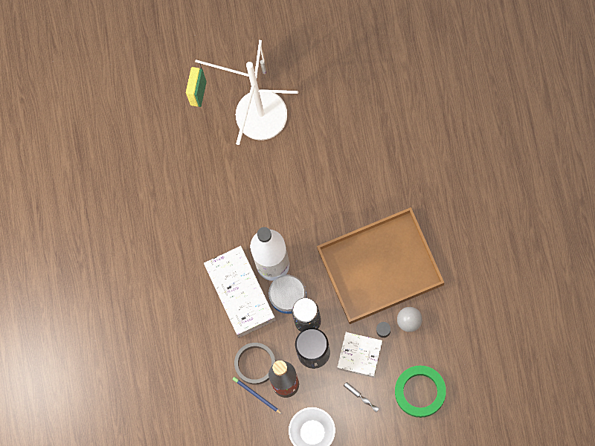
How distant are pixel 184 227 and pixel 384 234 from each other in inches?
18.14

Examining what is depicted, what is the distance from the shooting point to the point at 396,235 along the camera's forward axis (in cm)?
443.8

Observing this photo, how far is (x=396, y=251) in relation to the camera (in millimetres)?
4429

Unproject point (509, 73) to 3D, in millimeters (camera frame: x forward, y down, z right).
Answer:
(4519, -346, 491)

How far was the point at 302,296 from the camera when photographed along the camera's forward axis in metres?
4.383

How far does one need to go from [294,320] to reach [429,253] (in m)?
0.349

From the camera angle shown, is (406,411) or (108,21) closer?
(406,411)

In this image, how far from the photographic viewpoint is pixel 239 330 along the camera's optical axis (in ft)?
14.321

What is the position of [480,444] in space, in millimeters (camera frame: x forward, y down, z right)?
(4318, 492, 405)

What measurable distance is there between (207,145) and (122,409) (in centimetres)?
64.2

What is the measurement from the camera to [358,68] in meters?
4.541

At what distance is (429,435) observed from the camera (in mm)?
4329

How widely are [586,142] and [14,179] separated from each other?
132.3cm

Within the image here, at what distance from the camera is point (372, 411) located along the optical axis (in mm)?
4348

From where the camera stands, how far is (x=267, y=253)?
422.1 cm
